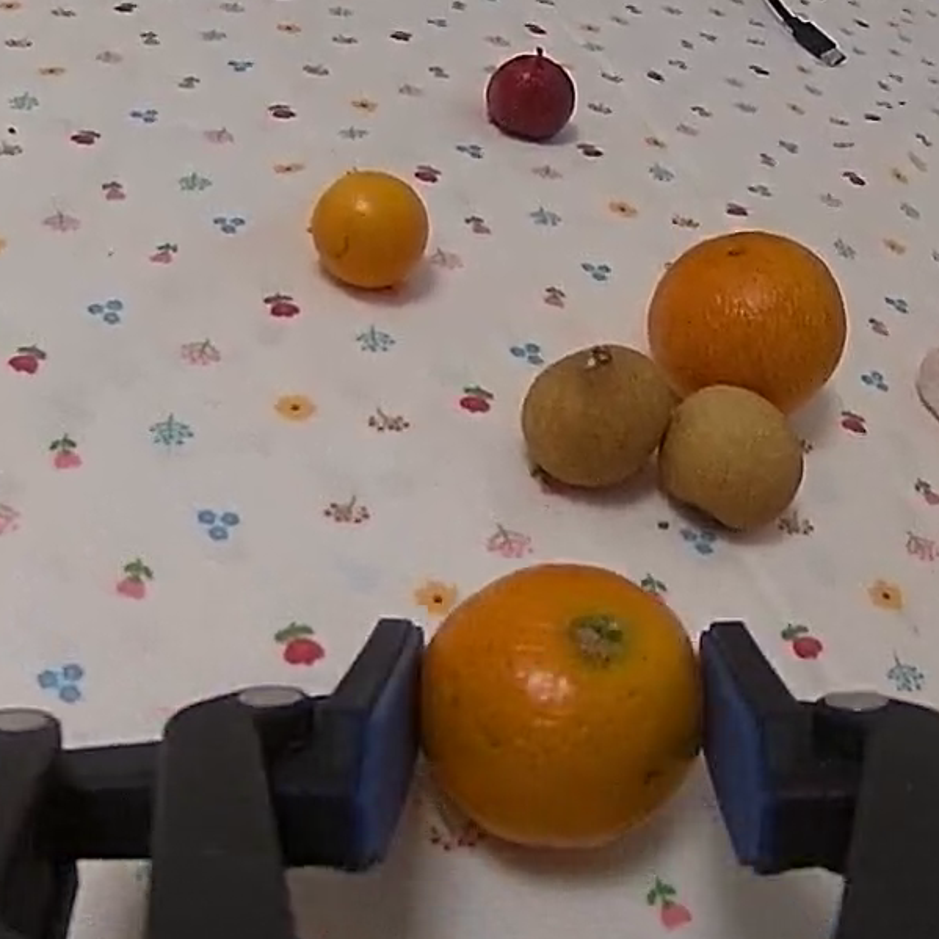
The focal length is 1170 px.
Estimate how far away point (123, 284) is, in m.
0.230
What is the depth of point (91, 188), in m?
0.254
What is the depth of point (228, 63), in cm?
32.0
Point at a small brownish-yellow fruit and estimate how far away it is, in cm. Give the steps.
Position in the image: (731, 461)
Edges: (669, 425), (797, 488)
Span in pixels = sqrt((797 - 669)**2 + (488 - 425)**2) = 143 px
Actual span ~ 2.7 cm
Distance = focal length * actual span / span in pixels = 1170 * 2.7 / 143 = 22.1 cm
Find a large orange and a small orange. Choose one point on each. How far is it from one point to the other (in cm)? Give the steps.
Large orange: pixel (565, 681), depth ~ 13.3 cm
Small orange: pixel (373, 228), depth ~ 24.2 cm
Gap across the image ~ 7.8 cm
Depth gap = 24.2 - 13.3 = 10.9 cm
Straight-line distance = sqrt(gap across the image**2 + depth gap**2) = sqrt(7.8**2 + 10.9**2) = 13.4 cm
